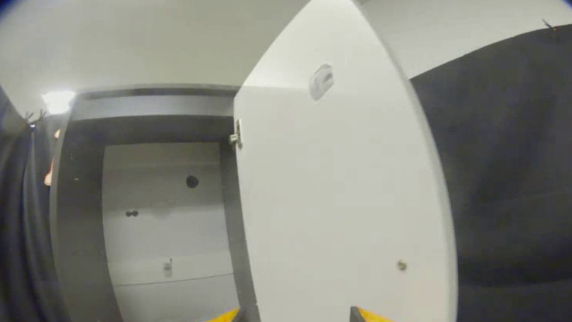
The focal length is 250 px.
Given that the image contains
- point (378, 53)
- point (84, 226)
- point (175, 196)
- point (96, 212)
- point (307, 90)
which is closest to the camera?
point (378, 53)

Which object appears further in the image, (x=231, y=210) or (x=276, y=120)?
(x=231, y=210)

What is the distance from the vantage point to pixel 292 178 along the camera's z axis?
0.949ft

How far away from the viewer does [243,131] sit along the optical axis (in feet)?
1.473

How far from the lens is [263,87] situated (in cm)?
38.2

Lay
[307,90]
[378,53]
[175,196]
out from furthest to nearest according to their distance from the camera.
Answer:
[175,196], [307,90], [378,53]

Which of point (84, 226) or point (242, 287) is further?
point (242, 287)

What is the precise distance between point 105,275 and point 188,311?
0.255 m

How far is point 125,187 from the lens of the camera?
23.45 inches

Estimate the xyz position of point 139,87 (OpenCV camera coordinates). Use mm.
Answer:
(-300, -192, 448)

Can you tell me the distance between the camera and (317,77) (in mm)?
258

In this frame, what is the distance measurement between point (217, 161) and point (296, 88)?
50.9 cm

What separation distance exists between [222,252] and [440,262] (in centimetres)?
62.4

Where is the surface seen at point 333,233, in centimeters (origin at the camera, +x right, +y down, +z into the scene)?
(4.3, 7.4, 21.8)

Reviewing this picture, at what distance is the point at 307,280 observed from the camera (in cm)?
24.9

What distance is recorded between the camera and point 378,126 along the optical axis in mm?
182

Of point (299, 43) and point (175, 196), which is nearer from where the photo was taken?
point (299, 43)

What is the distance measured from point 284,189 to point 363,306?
0.180m

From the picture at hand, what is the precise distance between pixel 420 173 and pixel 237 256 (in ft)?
1.696

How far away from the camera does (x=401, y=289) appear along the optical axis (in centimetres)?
14.2

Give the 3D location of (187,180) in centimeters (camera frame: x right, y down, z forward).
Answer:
(-28.0, 5.3, 68.3)

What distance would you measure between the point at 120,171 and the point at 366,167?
2.191 ft

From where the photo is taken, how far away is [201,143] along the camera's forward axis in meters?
0.747
